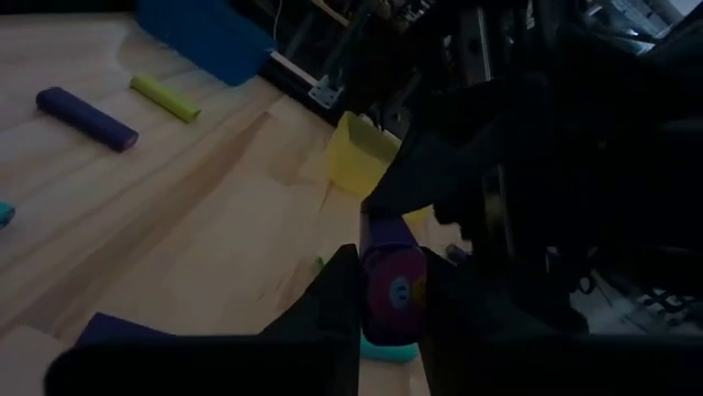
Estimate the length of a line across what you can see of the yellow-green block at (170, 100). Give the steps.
Real size ≈ 8.2 cm
Edge pixels: (133, 76), (195, 117)
Size in the image = √((195 - 133)² + (117 - 76)²) = 74 px
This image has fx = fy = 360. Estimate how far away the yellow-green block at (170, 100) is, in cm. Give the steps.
Depth = focal length × real size / size in the image = 360 × 8.2 / 74 = 39.9 cm
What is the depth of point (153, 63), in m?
0.471
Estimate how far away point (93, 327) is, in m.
0.204
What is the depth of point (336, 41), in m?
2.635
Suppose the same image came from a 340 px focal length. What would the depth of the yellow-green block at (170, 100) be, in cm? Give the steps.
Depth = focal length × real size / size in the image = 340 × 8.2 / 74 = 37.7 cm
